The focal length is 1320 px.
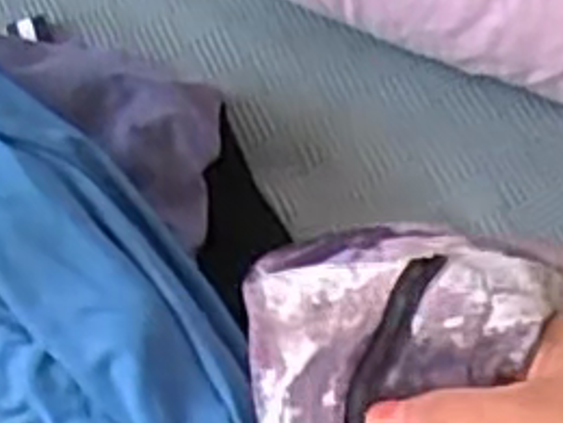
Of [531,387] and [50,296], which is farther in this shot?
[50,296]

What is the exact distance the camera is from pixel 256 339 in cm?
57.5

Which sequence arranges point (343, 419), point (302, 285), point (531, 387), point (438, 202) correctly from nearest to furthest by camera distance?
1. point (531, 387)
2. point (343, 419)
3. point (302, 285)
4. point (438, 202)

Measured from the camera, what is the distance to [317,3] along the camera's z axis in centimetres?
84.0

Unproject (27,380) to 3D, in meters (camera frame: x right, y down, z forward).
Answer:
(-0.124, 0.083, 0.637)

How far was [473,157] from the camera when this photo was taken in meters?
0.852

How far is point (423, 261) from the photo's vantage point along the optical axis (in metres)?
0.519

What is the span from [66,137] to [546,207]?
1.003 ft

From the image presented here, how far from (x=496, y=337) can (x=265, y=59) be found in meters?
0.456

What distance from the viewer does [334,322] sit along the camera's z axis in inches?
21.06

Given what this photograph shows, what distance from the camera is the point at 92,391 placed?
0.633 meters

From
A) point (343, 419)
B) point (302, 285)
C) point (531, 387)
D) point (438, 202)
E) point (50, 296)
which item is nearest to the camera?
point (531, 387)

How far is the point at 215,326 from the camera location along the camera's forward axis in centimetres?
68.6

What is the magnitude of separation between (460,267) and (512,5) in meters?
0.324

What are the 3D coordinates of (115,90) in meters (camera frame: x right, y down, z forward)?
(-0.094, -0.069, 0.749)

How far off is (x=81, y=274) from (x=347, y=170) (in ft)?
0.815

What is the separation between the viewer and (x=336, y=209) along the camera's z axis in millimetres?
844

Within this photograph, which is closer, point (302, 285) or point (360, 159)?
point (302, 285)

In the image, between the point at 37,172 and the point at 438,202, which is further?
the point at 438,202

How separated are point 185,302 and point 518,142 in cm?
28.5

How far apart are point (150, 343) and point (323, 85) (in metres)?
0.309

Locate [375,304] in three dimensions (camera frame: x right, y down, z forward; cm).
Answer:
(3.6, 3.6, 51.6)

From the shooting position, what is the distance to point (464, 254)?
0.522 meters
